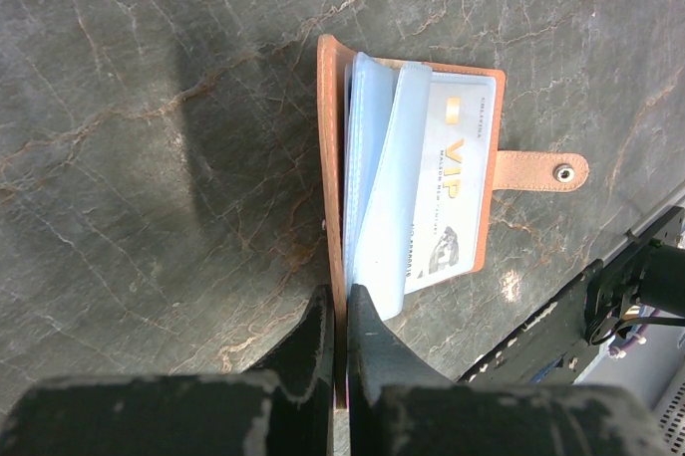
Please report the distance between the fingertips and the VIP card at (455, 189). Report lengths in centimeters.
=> 8.4
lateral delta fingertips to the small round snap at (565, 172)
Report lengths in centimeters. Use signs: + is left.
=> -11.6
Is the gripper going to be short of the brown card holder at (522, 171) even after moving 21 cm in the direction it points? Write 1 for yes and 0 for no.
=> 0
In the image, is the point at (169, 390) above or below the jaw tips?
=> below
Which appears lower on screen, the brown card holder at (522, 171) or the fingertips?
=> the fingertips
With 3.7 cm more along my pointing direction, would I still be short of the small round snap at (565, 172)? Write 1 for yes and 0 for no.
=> 1
